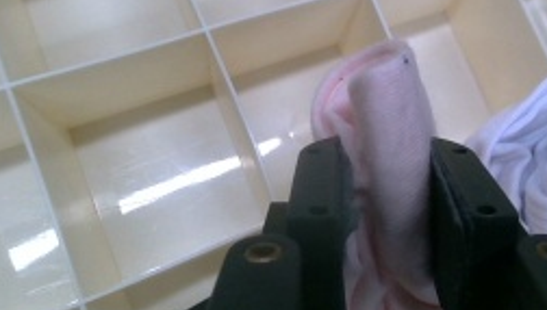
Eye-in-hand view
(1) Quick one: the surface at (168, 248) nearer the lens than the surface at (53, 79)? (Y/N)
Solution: N.
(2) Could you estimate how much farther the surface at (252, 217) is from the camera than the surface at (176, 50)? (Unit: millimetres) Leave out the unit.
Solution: 31
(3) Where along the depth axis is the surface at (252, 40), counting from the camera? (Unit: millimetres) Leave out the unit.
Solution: 167
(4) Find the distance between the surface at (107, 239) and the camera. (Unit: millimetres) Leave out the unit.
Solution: 180
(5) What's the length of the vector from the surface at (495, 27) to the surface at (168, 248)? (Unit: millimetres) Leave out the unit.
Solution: 156
